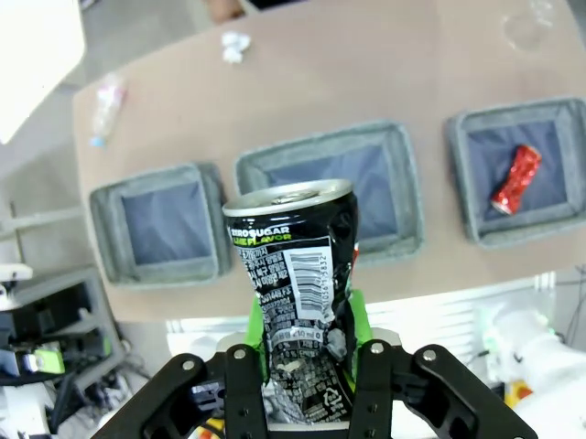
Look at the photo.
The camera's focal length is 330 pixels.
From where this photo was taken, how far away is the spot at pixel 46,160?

182.3 cm.

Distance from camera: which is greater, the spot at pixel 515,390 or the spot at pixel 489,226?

The spot at pixel 515,390.

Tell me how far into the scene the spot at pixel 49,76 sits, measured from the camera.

86.5 cm.

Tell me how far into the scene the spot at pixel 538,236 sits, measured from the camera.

45.2 cm.

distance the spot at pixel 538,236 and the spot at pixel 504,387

51.0 cm.

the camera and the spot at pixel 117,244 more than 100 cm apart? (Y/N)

N.

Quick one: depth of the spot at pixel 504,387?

70.0 cm.

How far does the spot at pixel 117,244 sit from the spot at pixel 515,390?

104.7 cm.

